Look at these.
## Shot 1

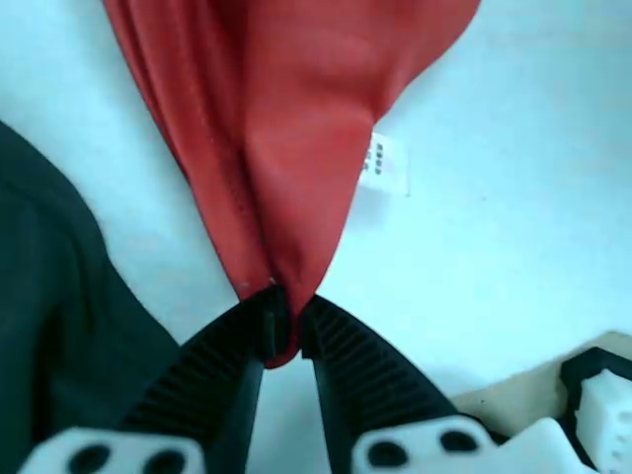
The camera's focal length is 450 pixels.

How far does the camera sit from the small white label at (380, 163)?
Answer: 12.8 cm
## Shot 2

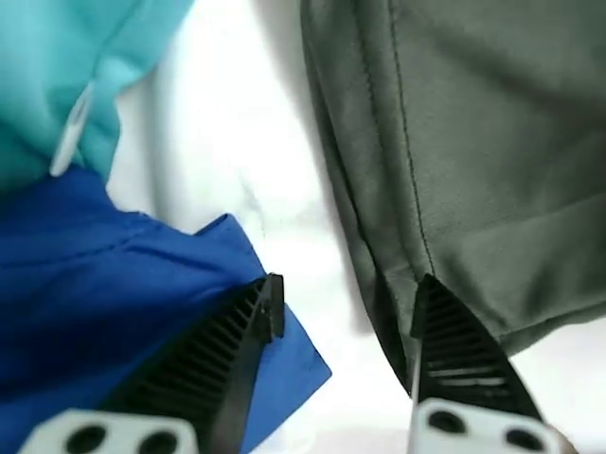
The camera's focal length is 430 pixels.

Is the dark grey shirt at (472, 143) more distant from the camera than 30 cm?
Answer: No
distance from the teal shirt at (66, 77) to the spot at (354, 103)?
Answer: 6.5 cm
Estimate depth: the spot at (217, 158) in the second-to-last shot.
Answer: 12.7 cm
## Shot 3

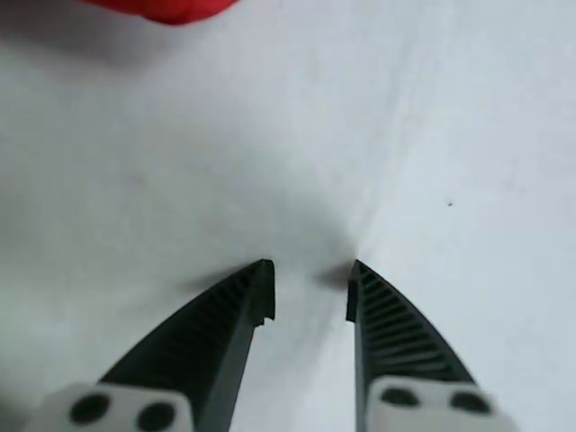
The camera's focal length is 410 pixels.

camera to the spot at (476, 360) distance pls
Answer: 16.3 cm
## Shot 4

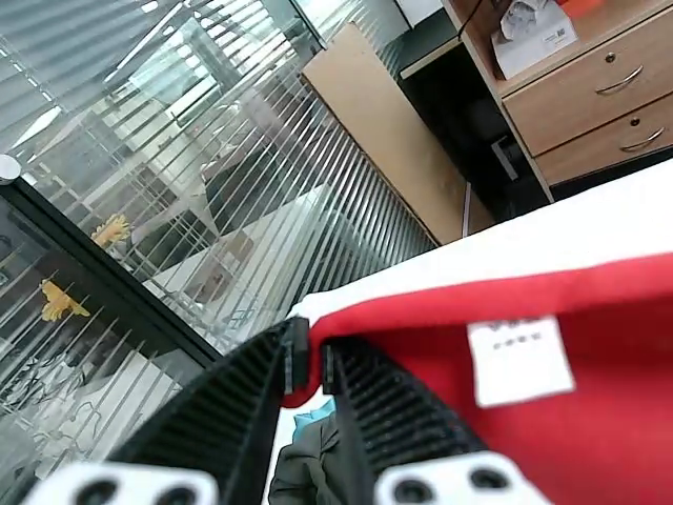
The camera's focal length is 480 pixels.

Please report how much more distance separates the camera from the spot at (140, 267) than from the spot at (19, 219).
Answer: 12.9 cm
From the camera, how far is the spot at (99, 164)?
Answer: 81.1 cm
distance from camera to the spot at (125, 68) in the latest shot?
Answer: 91.0 cm
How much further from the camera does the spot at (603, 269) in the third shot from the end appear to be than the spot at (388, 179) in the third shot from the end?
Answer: 2.8 cm
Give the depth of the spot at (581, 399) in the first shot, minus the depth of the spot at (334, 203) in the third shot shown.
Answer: 2.2 cm
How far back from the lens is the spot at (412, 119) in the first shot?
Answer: 12.4 cm
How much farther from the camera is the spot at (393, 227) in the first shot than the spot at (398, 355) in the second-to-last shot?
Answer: 4.8 cm
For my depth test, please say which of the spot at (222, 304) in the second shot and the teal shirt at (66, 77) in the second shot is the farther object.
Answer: The spot at (222, 304) in the second shot
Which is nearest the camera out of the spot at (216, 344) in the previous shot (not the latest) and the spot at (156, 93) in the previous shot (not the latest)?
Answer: The spot at (216, 344) in the previous shot (not the latest)
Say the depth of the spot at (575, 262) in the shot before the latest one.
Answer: 15.5 cm
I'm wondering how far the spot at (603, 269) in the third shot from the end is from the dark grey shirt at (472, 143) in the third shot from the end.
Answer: 7.5 cm
